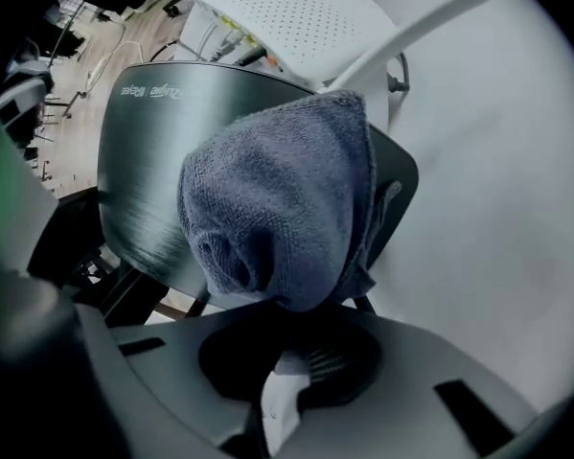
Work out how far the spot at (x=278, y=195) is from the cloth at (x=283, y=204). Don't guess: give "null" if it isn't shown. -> Approximately 0.5 centimetres
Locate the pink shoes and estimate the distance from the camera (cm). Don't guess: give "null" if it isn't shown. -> null
